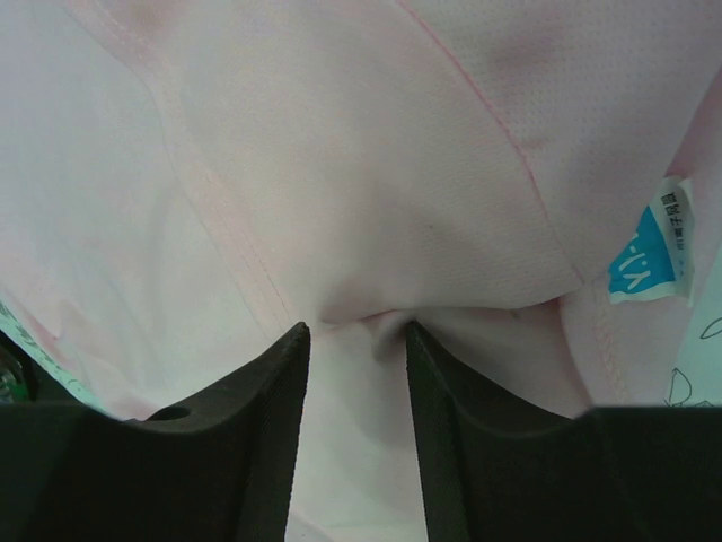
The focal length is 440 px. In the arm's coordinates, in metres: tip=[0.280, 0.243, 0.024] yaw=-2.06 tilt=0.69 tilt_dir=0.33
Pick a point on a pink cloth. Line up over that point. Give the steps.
Pink cloth: at (229, 172)
Where the gripper would land: (370, 321)
Error right in the image ≈ -0.064 m
Error up in the image ≈ 0.045 m
Image right, in the arm's axes = (cos(yaw), sin(yaw)) = (cos(-2.06), sin(-2.06)) = (-0.470, -0.883)
Image up, in the arm's axes = (-sin(yaw), cos(yaw)) = (0.883, -0.470)
Move = error right * image right + error up * image up = -0.064 * (-0.470, -0.883) + 0.045 * (0.883, -0.470) = (0.070, 0.035) m
Target = tip + move = (0.280, 0.243) + (0.070, 0.035) = (0.350, 0.278) m
Distance to move = sqrt(0.070^2 + 0.035^2) = 0.078 m
Lined up already (within 0.02 m)? 0.078 >= 0.02, so no
